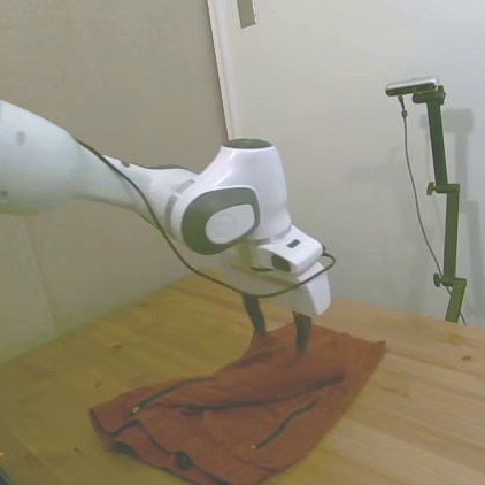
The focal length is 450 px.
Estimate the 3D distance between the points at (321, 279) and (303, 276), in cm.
3.1
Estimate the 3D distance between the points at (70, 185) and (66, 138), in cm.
4.9
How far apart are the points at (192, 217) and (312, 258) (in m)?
0.18
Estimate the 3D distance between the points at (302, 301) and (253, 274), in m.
0.10
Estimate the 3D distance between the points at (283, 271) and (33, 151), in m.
0.35
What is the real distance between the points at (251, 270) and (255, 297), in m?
0.06
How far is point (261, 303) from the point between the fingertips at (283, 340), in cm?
7.2
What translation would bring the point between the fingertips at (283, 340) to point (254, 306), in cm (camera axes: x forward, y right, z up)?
-0.5, -4.8, 5.9
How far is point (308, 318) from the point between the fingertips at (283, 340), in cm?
8.7
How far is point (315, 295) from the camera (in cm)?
62.9
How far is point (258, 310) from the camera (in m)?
0.76
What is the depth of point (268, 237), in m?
0.63
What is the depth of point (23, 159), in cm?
41.3
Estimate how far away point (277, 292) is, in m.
0.68
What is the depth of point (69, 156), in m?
0.46
